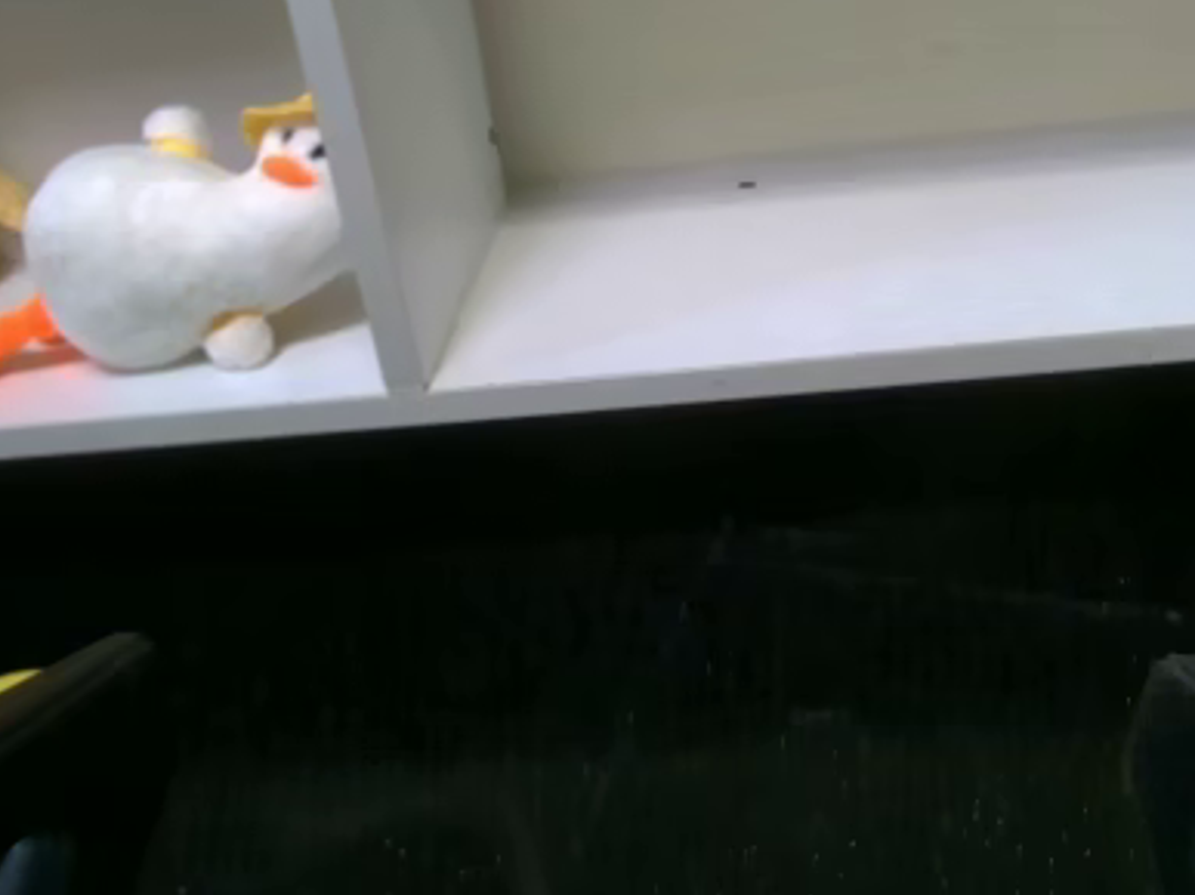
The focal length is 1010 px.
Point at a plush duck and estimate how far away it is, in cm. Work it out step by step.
Location: (180, 248)
Opposite edges: (108, 148), (127, 369)
Size in the image = √((127 - 108)² + (369 - 148)²) = 222 px
Real size ≈ 7.3 cm
Distance = focal length × real size / size in the image = 1010 × 7.3 / 222 = 33.2 cm
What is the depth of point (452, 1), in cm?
38.7
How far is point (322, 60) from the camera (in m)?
0.264
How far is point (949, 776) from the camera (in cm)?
27.5
